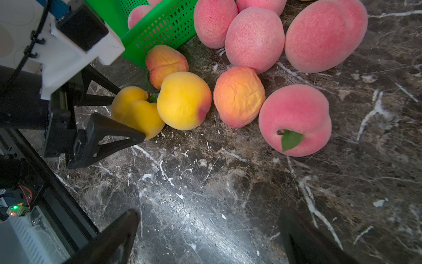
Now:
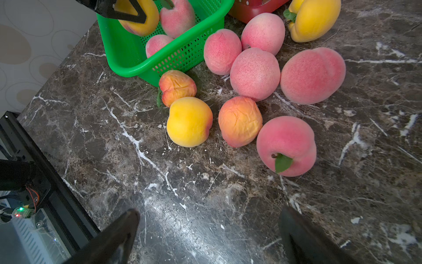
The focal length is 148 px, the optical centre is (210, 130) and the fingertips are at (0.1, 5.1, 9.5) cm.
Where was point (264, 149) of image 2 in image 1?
[267, 126]
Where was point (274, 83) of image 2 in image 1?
[277, 48]
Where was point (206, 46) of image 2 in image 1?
[196, 12]
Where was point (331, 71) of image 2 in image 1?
[350, 23]
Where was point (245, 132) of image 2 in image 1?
[247, 107]
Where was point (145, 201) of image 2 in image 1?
[140, 193]
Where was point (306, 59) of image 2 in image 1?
[317, 11]
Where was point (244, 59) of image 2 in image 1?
[241, 20]
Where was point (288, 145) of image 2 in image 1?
[297, 118]
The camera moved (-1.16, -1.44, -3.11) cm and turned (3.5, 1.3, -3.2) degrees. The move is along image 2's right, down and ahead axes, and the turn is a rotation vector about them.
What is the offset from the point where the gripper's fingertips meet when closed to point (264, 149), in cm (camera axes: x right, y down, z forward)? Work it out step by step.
In image 1: (267, 126)
Lens distortion: small, but non-square pixels can throw off triangulation
Estimated depth ≈ 20.3 cm
Right of the camera ≈ 7.4 cm
Down from the camera ≈ 2.4 cm
Offset = (right, down, depth) - fingertips = (7.4, 2.4, 20.3) - (0.1, 5.1, 9.5) = (7.3, -2.7, 10.8) cm
If I closed now, would that point be between the fingertips? no
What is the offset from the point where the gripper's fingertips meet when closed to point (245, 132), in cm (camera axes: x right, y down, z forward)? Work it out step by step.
In image 1: (247, 107)
Lens distortion: small, but non-square pixels can throw off triangulation
Estimated depth ≈ 21.6 cm
Right of the camera = (x - centre x) * depth / focal length = (245 - 210) * 21.6 / 148 = 5.1 cm
Down from the camera = (y - centre y) * depth / focal length = (132 - 130) * 21.6 / 148 = 0.3 cm
Offset = (right, down, depth) - fingertips = (5.1, 0.3, 21.6) - (0.1, 5.1, 9.5) = (5.0, -4.8, 12.1) cm
If I closed now, would that point be between the fingertips? no
